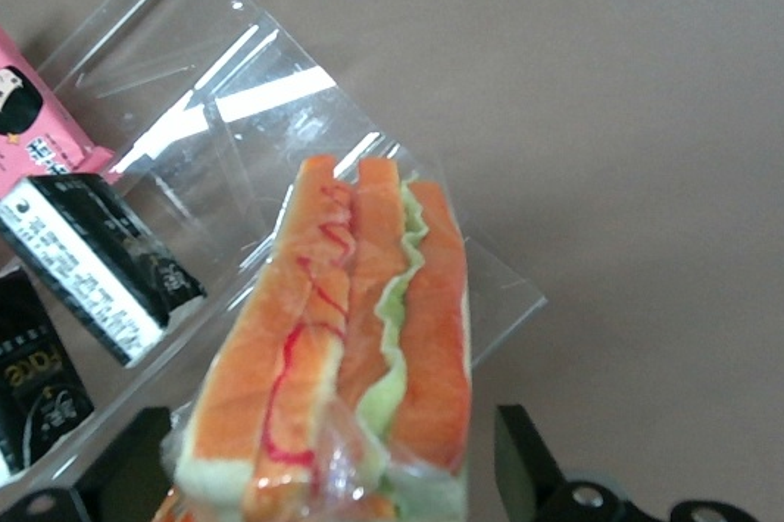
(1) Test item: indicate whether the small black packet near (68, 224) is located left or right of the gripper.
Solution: Left
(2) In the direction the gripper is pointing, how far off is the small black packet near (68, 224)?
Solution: Roughly 4.9 centimeters
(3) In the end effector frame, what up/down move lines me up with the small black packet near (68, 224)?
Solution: Up 4.5 centimeters
